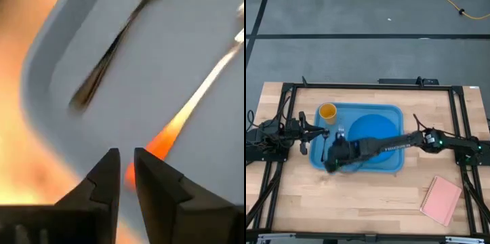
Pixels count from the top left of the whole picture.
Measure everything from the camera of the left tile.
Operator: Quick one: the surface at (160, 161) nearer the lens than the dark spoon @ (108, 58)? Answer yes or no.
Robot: yes
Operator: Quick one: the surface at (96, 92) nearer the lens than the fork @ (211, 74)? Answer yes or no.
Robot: no
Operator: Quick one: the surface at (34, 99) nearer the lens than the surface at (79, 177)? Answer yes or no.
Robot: no
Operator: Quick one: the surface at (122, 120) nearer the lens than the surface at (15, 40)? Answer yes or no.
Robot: yes
